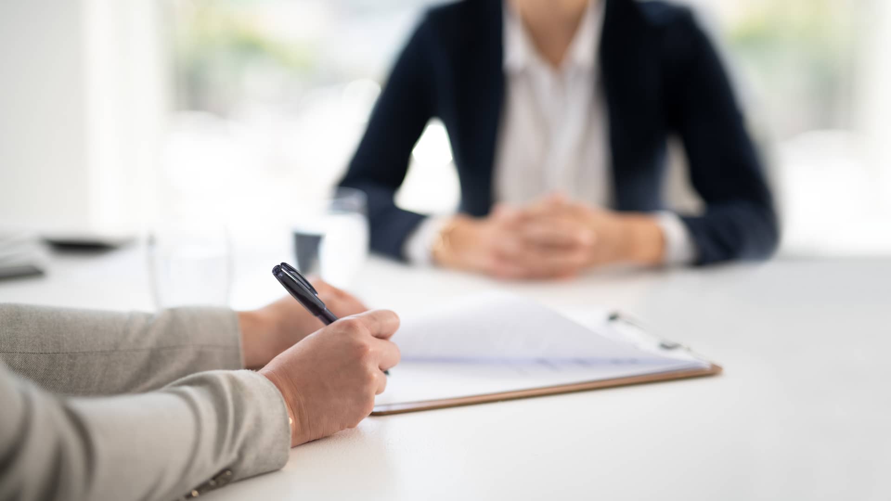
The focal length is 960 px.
closer: the clipboard or the white shirt cuff at column 676, row 240 ... The clipboard
estimated 3D distance, the metal clipboard clip at column 644, row 336 to the drinking glass at column 332, row 236 ... 0.337 m
camera-to-white paper sheet at column 509, row 352 distance ... 0.725 m
the drinking glass at column 332, row 236 width ... 0.078 m
